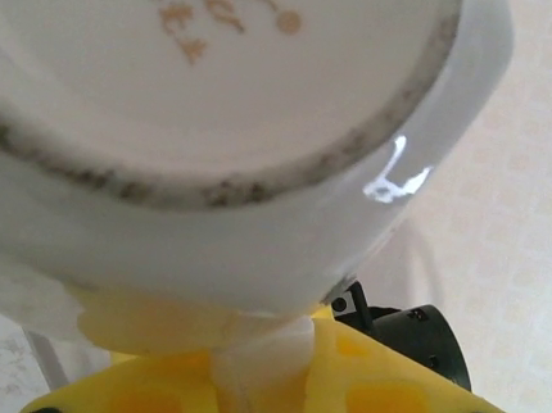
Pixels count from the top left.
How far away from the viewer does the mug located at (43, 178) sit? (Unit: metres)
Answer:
The camera is 0.047 metres from the mug located at (43, 178).
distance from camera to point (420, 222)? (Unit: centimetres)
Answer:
Close to 67.6 centimetres.
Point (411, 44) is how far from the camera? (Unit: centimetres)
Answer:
Approximately 5.6 centimetres.
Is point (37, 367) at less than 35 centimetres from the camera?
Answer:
No.
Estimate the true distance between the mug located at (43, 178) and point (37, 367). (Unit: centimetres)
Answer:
About 66.7 centimetres apart.
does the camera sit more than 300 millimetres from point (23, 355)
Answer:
Yes.
